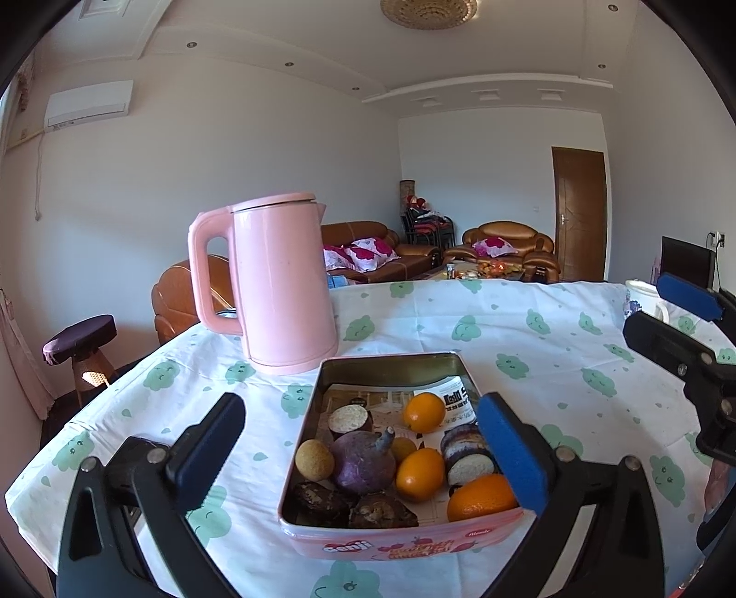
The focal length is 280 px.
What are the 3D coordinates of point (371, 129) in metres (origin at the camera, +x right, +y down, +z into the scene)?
(0.171, -2.835, 3.646)

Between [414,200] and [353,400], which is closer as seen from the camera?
[353,400]

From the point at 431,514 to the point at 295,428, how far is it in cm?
15.6

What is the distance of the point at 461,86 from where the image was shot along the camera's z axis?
265.3cm

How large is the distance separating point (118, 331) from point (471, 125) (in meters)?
5.140

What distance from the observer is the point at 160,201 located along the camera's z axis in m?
1.719

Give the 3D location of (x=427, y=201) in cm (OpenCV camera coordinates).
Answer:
(112.2, -189.3, 433.3)

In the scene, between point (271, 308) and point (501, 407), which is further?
point (271, 308)

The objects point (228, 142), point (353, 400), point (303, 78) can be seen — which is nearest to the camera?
point (353, 400)

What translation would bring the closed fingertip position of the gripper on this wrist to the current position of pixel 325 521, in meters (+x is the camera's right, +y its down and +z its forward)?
(-0.021, 0.091, 0.006)

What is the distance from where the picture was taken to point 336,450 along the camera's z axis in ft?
0.582

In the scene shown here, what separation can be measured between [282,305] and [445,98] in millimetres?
4409

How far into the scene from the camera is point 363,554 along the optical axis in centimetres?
12.2

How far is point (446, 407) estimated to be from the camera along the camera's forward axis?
266 millimetres

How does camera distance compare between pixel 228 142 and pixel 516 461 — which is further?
pixel 228 142

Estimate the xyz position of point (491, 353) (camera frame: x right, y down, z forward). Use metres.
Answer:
(0.187, 0.054, 0.368)

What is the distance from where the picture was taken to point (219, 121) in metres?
1.921

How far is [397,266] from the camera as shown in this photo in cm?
287.3

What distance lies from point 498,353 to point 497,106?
468.4 cm

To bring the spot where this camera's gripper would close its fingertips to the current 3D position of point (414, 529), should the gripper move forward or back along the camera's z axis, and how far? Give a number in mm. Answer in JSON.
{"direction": "back", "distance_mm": 19}

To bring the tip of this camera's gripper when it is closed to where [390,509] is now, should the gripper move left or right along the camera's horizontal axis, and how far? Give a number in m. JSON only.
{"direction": "right", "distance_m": 0.019}

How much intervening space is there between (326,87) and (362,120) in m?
0.808

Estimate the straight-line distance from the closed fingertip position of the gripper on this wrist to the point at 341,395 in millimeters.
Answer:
175

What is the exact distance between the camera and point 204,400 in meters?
0.299

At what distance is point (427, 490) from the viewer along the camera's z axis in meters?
0.161

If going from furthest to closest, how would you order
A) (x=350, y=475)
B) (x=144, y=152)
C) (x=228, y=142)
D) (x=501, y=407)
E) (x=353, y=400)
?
(x=228, y=142) > (x=144, y=152) > (x=353, y=400) > (x=350, y=475) > (x=501, y=407)

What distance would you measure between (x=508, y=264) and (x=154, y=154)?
10.936 ft
